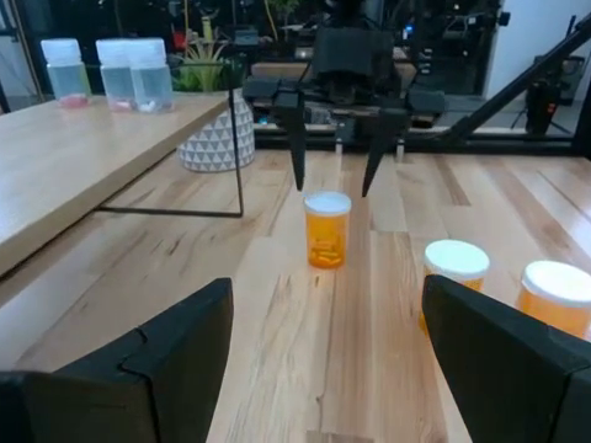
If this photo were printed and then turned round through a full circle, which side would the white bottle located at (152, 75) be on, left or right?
left
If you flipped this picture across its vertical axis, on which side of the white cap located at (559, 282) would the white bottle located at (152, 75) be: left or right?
right
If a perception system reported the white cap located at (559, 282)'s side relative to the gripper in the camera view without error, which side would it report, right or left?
right
